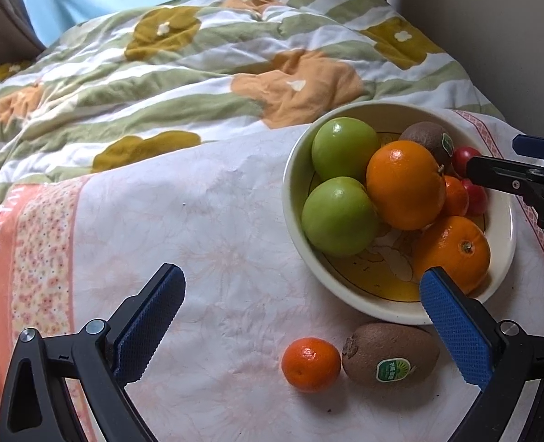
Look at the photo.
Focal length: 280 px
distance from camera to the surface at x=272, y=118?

524 mm.

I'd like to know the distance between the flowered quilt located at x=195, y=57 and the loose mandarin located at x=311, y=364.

695 mm.

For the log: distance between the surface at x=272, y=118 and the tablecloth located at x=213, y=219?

356 mm.

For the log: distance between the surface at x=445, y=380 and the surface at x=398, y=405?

41 mm.

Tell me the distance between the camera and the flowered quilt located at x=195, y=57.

601 mm.

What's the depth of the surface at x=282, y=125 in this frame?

510 mm.

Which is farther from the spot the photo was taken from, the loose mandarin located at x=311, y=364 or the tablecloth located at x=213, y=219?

The tablecloth.

